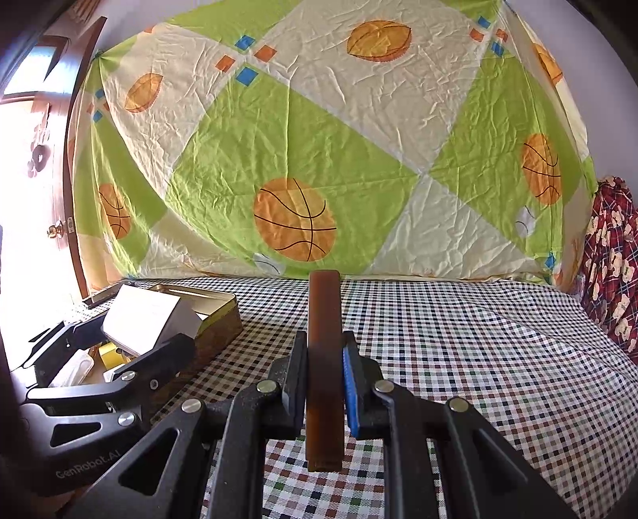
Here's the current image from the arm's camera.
depth reading for the brush at (x=325, y=360) - 9.8cm.
the surface at (x=477, y=135) depth - 35.3cm.
distance from camera to the surface at (x=175, y=96) - 39.0cm.
nearer of the surface at (x=151, y=150) and the surface at (x=170, y=368) - The surface at (x=170, y=368).
the surface at (x=139, y=423) camera depth - 5.3cm.
the surface at (x=175, y=96) → the brush at (x=325, y=360) length - 59.9cm.
the surface at (x=504, y=149) camera range - 34.7cm.
the surface at (x=291, y=471) observed depth - 12.7cm.
